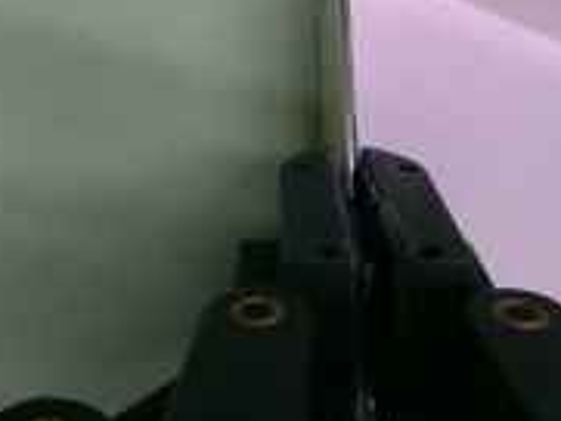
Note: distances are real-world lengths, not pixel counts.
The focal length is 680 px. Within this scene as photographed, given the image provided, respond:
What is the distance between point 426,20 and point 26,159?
99 mm

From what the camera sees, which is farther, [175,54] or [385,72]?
[385,72]

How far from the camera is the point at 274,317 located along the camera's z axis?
6.9 cm

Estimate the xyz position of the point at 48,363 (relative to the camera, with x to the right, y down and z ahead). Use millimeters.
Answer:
(-31, 20, 91)

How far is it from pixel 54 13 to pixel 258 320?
6.9 centimetres

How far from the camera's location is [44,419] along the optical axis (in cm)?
5.9

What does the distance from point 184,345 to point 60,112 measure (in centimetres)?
4.0

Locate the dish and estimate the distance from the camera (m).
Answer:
(559, 177), 0.161 m

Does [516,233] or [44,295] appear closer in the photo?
[44,295]

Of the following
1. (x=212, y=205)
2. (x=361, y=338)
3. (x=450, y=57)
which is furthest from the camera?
(x=450, y=57)

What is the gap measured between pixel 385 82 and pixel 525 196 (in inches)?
1.66

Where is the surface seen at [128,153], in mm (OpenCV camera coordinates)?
(-24, -9, 107)

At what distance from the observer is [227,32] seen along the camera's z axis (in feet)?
0.411

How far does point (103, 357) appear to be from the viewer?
9.5cm

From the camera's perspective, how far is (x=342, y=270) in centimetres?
7.5

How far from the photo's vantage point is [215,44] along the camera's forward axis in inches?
4.83

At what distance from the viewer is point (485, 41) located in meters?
0.163

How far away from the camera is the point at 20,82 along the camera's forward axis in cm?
10.2
